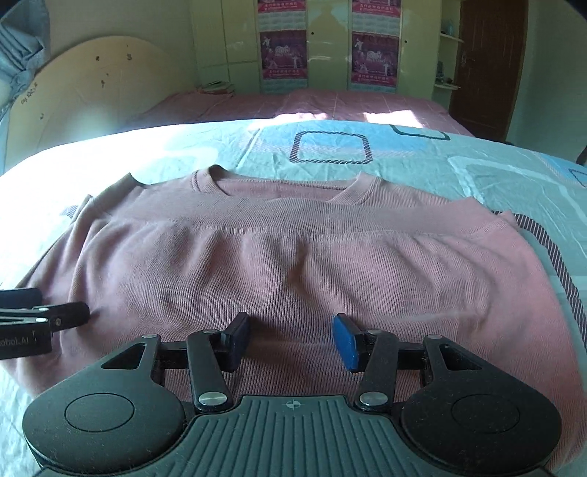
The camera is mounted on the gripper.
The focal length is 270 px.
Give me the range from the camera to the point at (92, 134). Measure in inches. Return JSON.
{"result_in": 41.1}
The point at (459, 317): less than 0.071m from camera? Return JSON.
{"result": false}
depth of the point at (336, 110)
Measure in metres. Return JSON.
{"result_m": 1.202}
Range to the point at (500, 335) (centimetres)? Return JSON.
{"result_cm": 14.6}
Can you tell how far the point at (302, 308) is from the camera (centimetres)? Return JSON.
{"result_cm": 16.1}
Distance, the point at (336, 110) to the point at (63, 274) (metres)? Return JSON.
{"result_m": 1.307}
